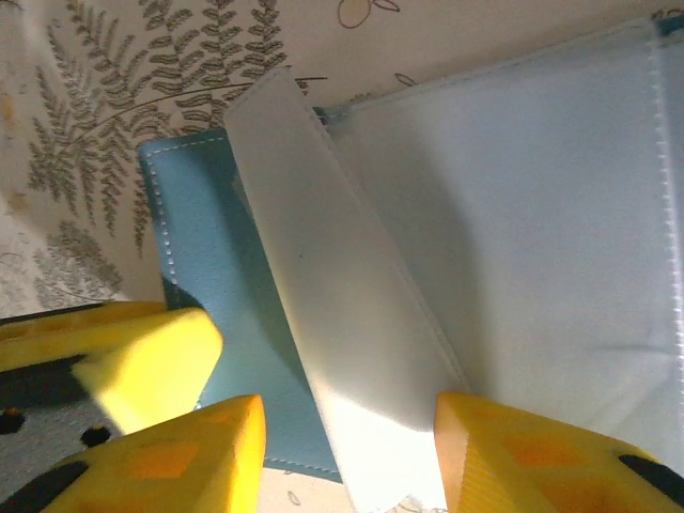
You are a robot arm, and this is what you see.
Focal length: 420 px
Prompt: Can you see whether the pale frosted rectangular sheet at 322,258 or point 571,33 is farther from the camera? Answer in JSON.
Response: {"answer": "pale frosted rectangular sheet at 322,258"}

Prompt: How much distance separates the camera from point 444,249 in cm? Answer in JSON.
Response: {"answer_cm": 9.6}

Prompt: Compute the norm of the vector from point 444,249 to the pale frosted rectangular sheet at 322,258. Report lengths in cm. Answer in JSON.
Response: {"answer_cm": 3.0}

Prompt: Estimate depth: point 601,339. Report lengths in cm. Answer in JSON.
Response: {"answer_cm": 8.2}

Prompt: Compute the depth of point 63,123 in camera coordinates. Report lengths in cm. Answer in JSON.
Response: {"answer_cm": 16.5}

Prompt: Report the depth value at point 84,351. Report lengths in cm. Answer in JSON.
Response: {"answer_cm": 9.9}

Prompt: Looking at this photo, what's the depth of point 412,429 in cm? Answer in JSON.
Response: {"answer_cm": 10.2}

